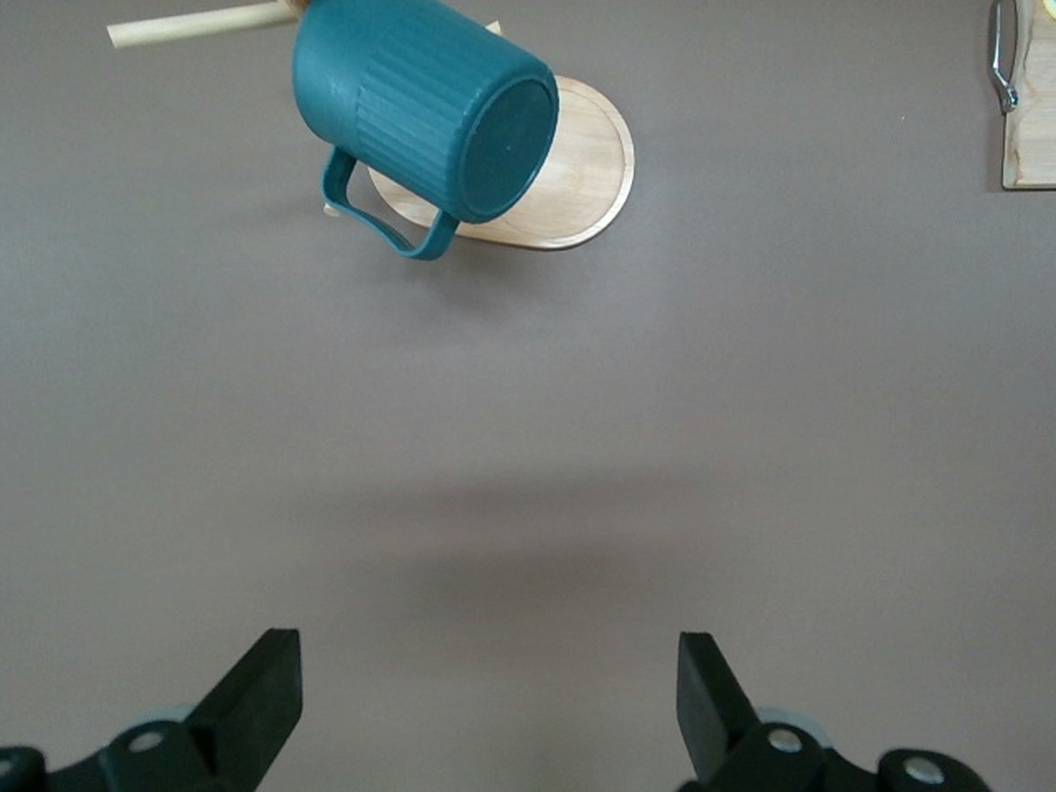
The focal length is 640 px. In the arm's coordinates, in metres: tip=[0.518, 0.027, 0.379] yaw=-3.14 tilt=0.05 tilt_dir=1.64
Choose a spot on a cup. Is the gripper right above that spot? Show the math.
Cup: at (414, 99)
Where the gripper would land: (520, 415)
Error right in the image ≈ -0.035 m
Error up in the image ≈ 0.172 m
Image right, in the arm's axes = (cos(yaw), sin(yaw)) = (cos(-3.14), sin(-3.14)) = (-1.000, -0.002)
Image up, in the arm's axes = (-sin(yaw), cos(yaw)) = (0.002, -1.000)
Move = error right × image right + error up × image up = -0.035 × (-1.000, -0.002) + 0.172 × (0.002, -1.000) = (0.035, -0.172) m
Goal = tip + move = (0.518, 0.027) + (0.035, -0.172) = (0.553, -0.145) m
Length of the move = √(0.035² + (-0.172)²) = 0.176 m
Lined up (within 0.02 m)? 0.176 ≥ 0.02, so no
